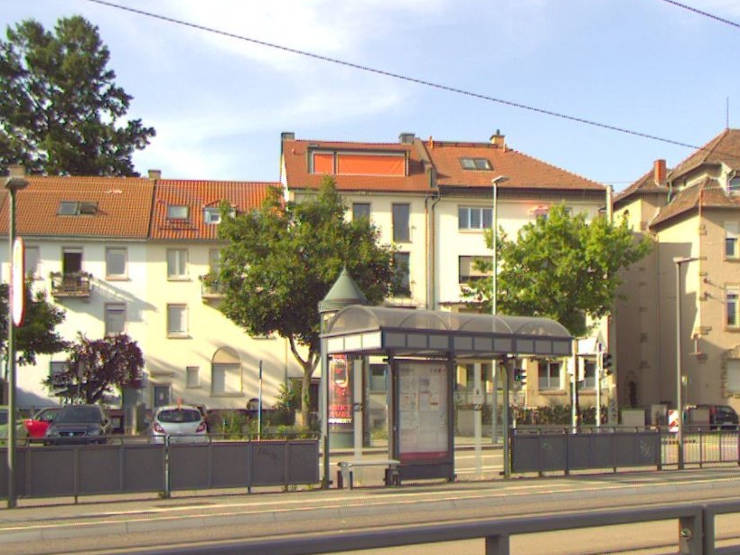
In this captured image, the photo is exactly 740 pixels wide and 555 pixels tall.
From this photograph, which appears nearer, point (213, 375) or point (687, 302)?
point (213, 375)

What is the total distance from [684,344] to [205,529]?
4768 cm

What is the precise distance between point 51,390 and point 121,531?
39.0 meters

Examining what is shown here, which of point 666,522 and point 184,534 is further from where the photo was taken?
point 666,522

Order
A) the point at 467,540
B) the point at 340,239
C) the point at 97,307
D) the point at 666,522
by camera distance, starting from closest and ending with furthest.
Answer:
the point at 467,540 < the point at 666,522 < the point at 340,239 < the point at 97,307

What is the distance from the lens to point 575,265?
1583 inches

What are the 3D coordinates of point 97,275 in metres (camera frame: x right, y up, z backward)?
(-14.70, 0.11, -47.39)

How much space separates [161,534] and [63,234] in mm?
40097

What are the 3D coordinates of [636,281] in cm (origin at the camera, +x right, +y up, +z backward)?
(1681, -33, -5772)

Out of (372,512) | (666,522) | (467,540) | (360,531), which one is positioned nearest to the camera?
(467,540)

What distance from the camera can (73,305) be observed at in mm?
46976

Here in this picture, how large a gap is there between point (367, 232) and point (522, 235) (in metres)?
7.42

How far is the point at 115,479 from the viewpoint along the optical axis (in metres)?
13.2

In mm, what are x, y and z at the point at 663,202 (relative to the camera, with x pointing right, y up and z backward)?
(18050, 4264, -56756)

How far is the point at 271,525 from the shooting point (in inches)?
432

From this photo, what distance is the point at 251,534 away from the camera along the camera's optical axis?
9.96 m

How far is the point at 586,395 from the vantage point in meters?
48.8

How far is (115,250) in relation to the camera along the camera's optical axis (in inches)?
2078

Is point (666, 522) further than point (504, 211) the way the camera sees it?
No

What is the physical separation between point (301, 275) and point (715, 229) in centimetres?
2857

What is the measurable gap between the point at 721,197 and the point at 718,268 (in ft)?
12.7

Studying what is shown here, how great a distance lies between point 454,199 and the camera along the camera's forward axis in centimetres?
5109

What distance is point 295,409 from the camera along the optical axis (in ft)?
138
